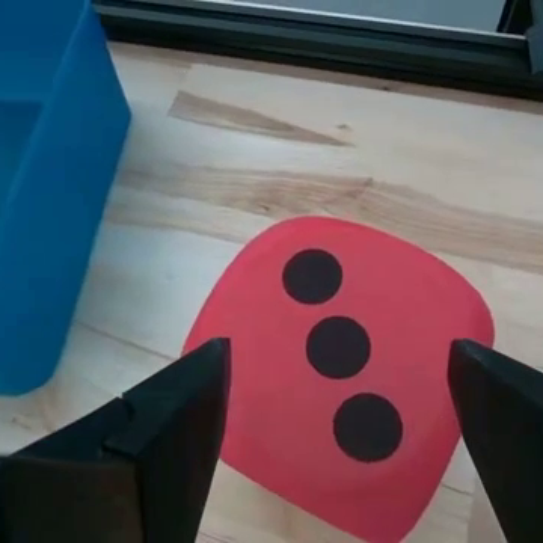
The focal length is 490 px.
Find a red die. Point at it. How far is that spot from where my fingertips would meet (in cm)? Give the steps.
Where the fingertips would meet: pixel (342, 357), depth ~ 10.9 cm
Red die: pixel (340, 308), depth ~ 13.6 cm
Forward = object depth - fingertip depth = 13.6 - 10.9 = 2.7 cm
Right of the fingertips ~ 0.2 cm
Down from the fingertips ~ -0.9 cm
Straight-line distance = sqrt(forward**2 + right**2 + down**2) = sqrt(2.7**2 + 0.2**2 + (-0.9)**2) = 2.9 cm
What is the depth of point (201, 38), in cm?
28.6
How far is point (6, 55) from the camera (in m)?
0.263
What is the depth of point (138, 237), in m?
0.246
